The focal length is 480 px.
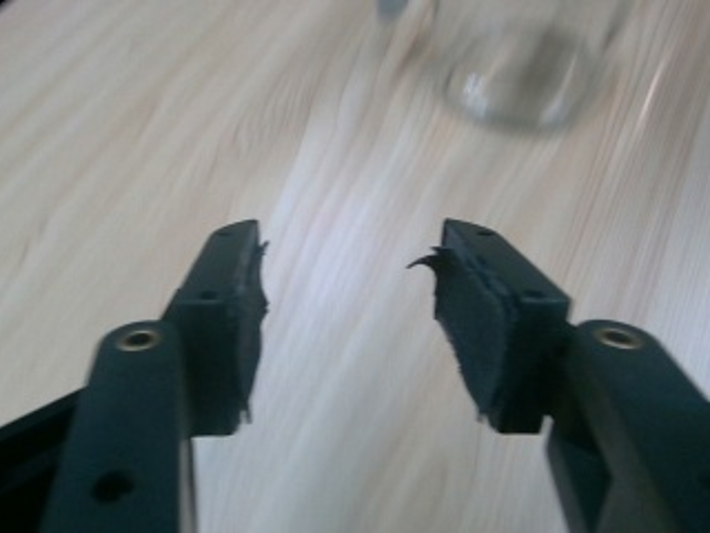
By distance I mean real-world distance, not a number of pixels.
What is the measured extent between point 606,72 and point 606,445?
228 mm

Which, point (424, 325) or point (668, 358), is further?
point (424, 325)

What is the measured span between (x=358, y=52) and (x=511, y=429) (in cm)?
24.8

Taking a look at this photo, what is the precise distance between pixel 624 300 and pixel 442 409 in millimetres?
77

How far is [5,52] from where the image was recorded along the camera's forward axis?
35.4cm

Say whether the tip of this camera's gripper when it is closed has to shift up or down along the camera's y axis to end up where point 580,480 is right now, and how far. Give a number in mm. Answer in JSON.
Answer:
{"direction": "down", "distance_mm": 28}

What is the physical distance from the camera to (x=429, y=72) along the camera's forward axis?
261 mm

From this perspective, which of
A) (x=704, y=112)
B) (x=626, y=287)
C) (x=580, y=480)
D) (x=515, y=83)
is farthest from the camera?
(x=515, y=83)

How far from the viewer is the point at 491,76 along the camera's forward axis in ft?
0.824

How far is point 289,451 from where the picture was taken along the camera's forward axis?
170 millimetres

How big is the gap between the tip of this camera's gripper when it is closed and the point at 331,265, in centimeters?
9.6

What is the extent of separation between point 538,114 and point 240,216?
0.488ft

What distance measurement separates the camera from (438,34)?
27.6 centimetres

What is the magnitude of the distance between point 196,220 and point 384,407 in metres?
0.129

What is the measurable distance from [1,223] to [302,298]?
0.189 meters

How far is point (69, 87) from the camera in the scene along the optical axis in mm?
312

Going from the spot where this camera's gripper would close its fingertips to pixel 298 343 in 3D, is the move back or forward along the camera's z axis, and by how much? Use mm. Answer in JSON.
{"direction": "forward", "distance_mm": 79}

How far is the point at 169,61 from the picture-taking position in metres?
0.308

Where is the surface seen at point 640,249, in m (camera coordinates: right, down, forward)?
(0.107, -0.006, 0.190)

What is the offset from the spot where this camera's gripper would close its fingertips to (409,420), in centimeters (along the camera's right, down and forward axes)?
(1.8, 5.2, 5.8)

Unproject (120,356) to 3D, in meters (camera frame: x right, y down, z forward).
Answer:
(-0.034, 0.013, 0.068)

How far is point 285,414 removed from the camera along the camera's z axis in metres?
0.177

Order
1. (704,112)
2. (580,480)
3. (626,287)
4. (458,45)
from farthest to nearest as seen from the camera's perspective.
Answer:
(458,45) → (704,112) → (626,287) → (580,480)

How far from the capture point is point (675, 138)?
21.3cm

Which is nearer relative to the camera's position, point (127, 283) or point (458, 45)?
point (127, 283)

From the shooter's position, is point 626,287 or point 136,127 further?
point 136,127

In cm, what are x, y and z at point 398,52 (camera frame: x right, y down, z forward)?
(2.4, -12.1, 27.4)
